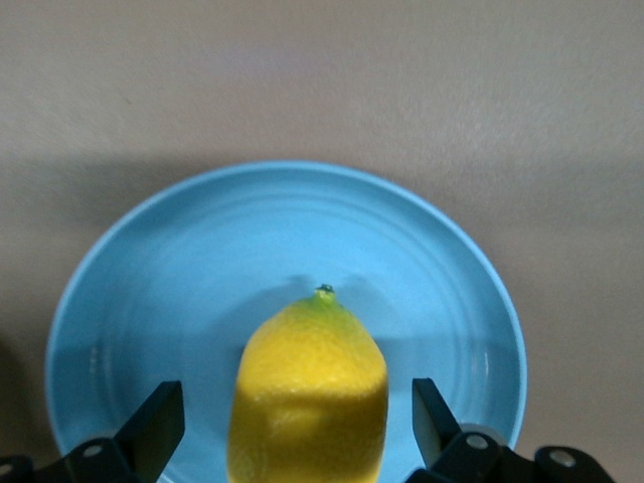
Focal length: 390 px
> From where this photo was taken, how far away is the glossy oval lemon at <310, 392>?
Roughly 0.133 meters.
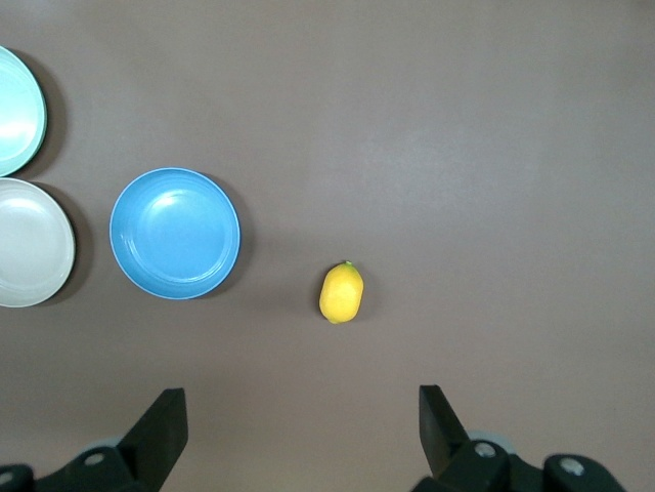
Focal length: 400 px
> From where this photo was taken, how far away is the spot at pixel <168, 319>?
Roughly 0.641 meters.
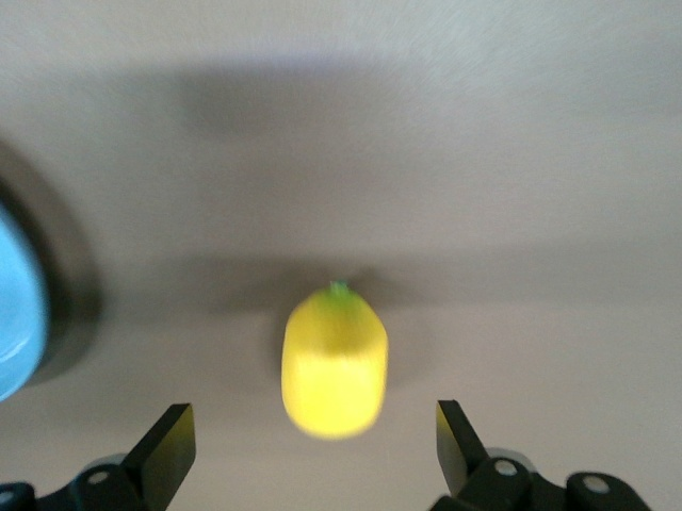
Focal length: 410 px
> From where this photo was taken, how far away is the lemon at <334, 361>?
Roughly 0.211 meters.
